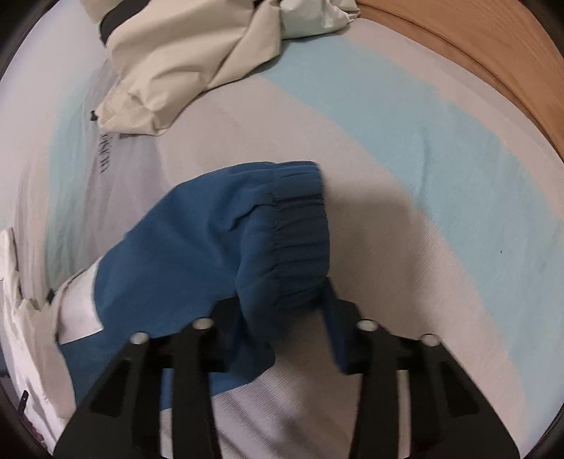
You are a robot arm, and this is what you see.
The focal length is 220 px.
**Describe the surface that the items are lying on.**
a striped fabric sheet

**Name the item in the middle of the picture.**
dark blue cloth

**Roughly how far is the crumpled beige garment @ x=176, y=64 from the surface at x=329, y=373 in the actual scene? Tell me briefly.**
Approximately 13.2 inches.

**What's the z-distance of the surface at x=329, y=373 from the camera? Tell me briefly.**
Around 4.0 inches.

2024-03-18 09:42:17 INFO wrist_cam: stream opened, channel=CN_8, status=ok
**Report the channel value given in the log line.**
CN_8

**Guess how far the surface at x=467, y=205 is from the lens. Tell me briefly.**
Somewhere near 4.5 inches.

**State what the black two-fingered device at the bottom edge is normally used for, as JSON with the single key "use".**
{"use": "grasping and holding objects"}

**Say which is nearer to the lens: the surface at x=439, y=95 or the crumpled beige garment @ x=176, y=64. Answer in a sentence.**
The surface at x=439, y=95 is closest.

